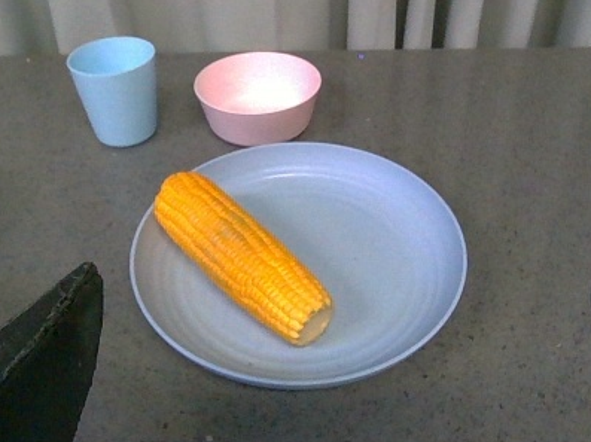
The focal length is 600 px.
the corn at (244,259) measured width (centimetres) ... 5
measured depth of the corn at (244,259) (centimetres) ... 37
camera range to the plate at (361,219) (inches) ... 18
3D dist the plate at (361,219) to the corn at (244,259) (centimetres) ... 12
